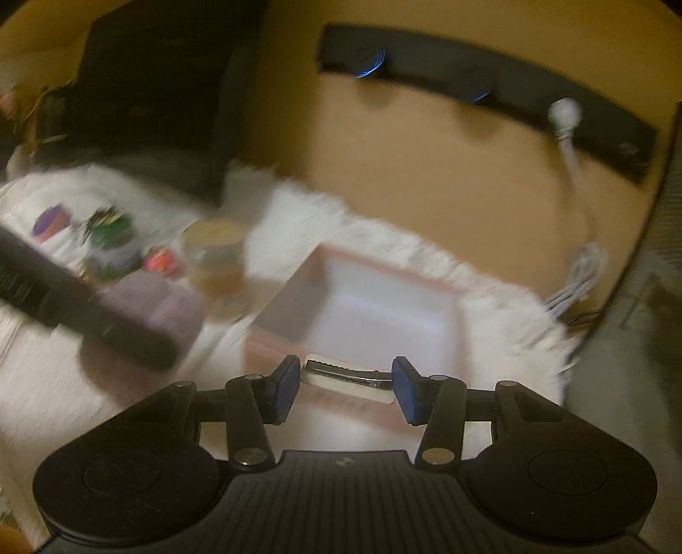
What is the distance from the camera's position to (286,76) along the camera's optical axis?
43.4 cm

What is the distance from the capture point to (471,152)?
14.49 inches

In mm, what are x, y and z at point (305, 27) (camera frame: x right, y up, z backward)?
(-69, 411, -379)

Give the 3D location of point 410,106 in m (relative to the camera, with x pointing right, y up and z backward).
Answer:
(0.082, 0.244, -0.378)

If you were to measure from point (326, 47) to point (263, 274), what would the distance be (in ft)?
1.156

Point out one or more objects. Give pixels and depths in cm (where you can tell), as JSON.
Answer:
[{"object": "white fluffy rug", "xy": [490, 307], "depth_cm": 40.3}, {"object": "white cable", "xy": [576, 281]}, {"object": "tan lid", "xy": [215, 232], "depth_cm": 30.1}, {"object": "scrunchie", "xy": [166, 302]}, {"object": "black bar", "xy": [490, 89], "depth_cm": 30.0}]

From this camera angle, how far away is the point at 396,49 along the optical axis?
336mm

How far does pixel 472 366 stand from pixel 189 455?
0.356m

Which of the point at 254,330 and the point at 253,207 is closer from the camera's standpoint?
the point at 254,330

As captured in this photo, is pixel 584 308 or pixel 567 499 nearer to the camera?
pixel 567 499

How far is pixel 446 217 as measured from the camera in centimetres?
42.1

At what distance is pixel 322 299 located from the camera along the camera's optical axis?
15.61 inches

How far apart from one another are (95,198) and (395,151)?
1.702 feet

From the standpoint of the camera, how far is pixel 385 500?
4.6cm

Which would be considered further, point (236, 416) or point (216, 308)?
point (216, 308)

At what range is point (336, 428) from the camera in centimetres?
25.7

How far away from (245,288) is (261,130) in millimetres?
326

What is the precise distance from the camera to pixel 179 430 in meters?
0.061
